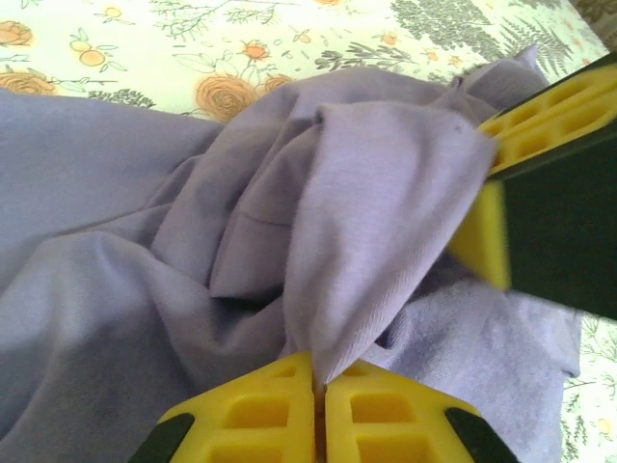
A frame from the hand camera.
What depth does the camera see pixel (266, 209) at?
approx. 122 mm
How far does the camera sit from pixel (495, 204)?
approx. 93 mm
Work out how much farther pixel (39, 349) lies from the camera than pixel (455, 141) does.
approx. 21 mm
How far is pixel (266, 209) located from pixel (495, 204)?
approx. 67 mm
